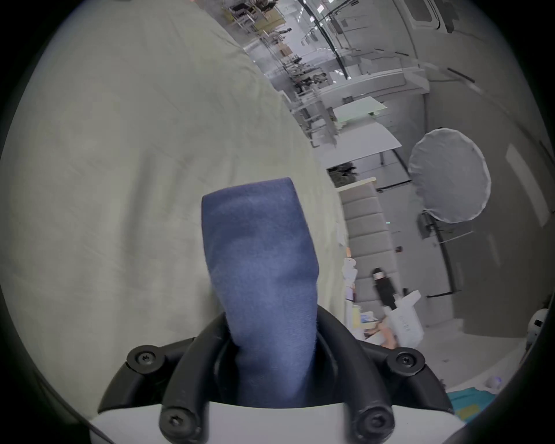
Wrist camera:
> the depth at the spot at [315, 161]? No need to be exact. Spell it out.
Ninety-seven centimetres
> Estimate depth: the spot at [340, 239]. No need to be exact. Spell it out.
Ninety-six centimetres
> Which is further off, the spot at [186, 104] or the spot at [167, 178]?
The spot at [186, 104]
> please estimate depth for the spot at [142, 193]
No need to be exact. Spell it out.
Fourteen centimetres
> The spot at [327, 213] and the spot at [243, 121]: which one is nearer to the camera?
The spot at [243, 121]
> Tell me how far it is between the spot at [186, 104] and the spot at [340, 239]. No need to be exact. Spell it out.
Ninety-eight centimetres
